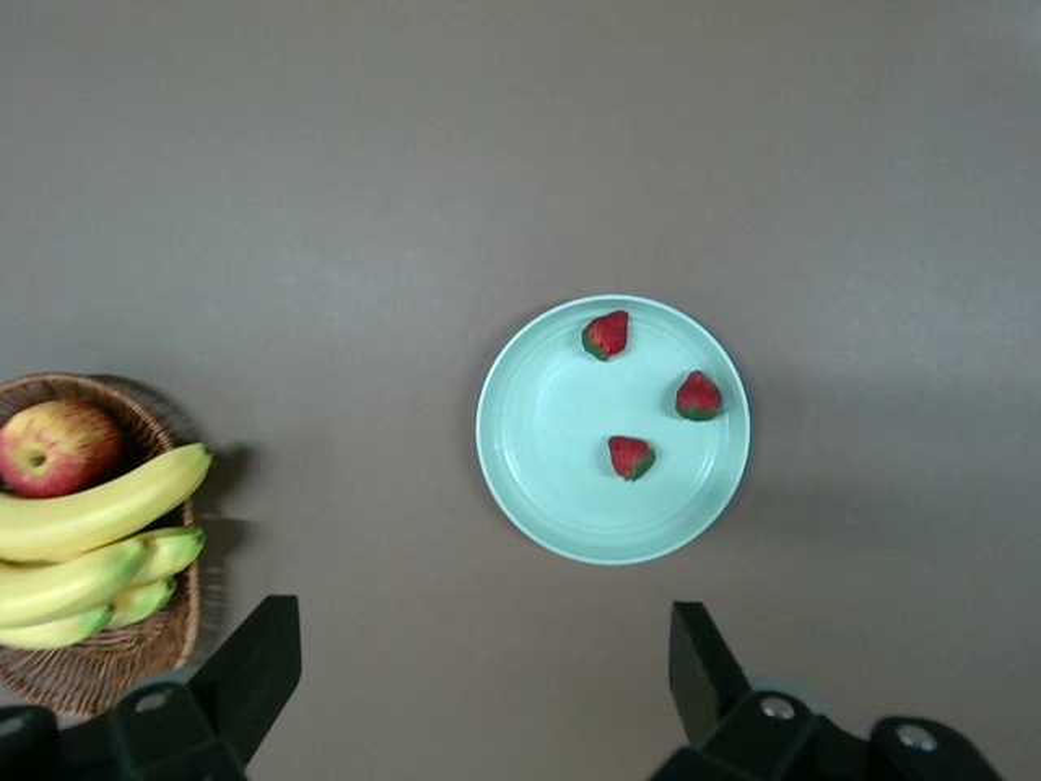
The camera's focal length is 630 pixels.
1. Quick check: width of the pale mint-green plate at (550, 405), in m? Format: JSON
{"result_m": 0.198}
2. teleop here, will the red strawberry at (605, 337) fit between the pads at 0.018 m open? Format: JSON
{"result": false}
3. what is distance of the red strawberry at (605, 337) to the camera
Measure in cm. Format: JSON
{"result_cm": 45.0}
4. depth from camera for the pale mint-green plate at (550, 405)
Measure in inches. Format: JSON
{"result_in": 19.1}
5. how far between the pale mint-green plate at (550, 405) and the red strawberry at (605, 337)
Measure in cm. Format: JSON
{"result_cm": 7.1}
